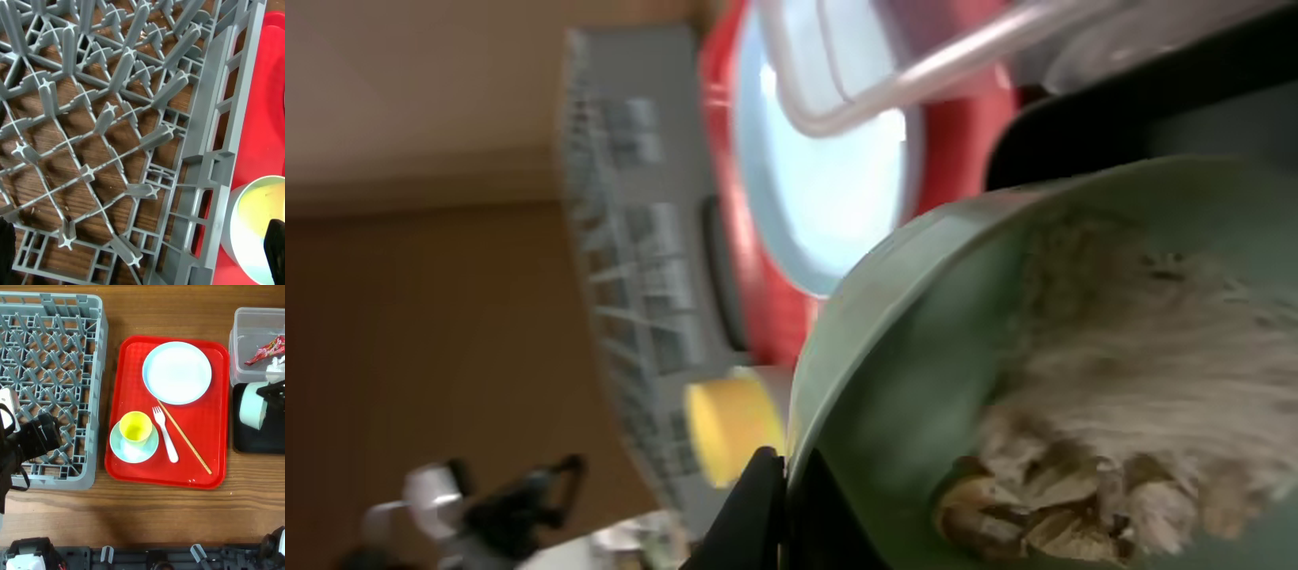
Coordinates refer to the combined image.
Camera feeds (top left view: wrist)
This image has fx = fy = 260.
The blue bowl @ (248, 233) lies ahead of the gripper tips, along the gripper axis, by fourteen centimetres.
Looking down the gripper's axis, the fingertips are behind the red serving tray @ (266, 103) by twenty-eight centimetres.
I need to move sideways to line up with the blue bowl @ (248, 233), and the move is twelve centimetres right.
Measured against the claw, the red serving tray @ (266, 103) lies right.
